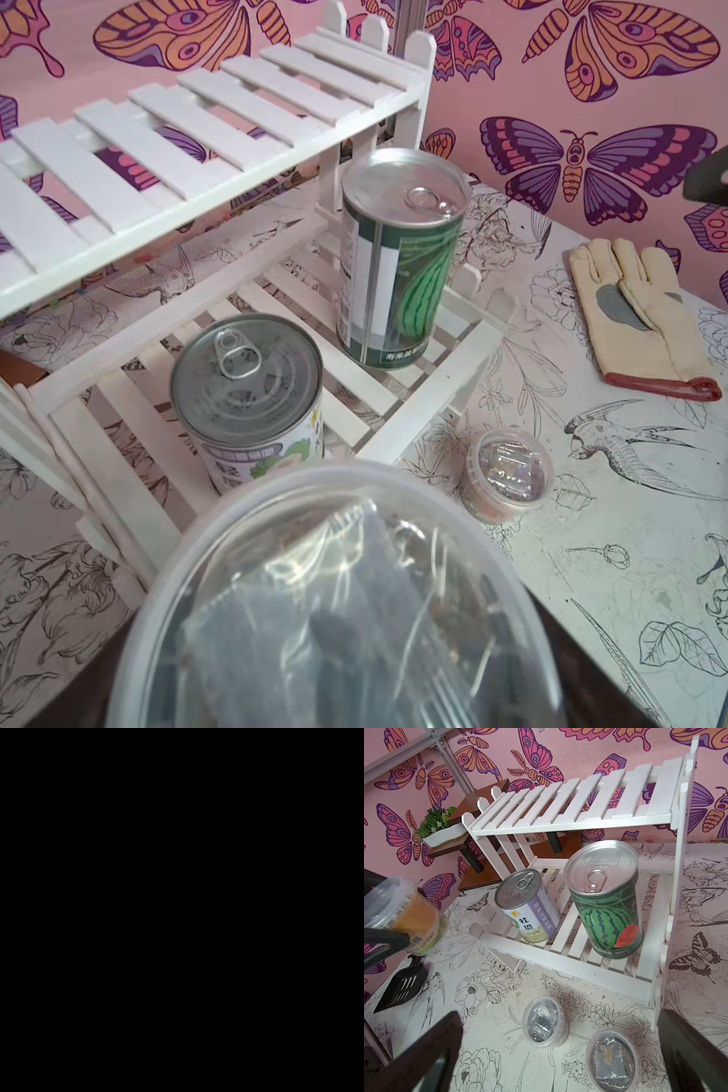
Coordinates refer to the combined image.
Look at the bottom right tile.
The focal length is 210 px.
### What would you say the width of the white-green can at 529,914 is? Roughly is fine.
64 mm.

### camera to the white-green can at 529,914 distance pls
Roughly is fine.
282 mm.

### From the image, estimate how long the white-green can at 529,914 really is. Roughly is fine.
109 mm.

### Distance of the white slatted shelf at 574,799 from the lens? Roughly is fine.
250 mm.

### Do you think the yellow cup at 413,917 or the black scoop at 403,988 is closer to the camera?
The yellow cup.

